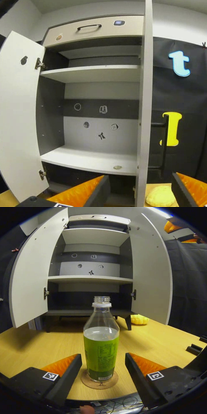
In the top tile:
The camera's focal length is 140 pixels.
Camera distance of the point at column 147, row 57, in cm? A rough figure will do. 21
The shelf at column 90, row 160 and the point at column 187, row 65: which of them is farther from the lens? point at column 187, row 65
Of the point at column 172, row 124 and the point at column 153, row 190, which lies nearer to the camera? point at column 153, row 190
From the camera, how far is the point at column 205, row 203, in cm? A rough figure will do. 5
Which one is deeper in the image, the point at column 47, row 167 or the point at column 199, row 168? point at column 199, row 168
